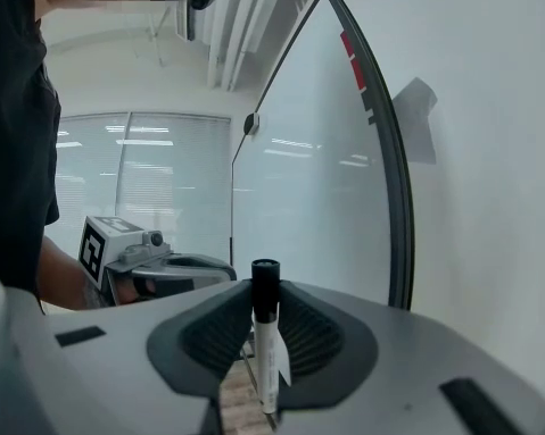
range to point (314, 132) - 10.8in
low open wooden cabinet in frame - nope
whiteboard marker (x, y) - (266, 344)
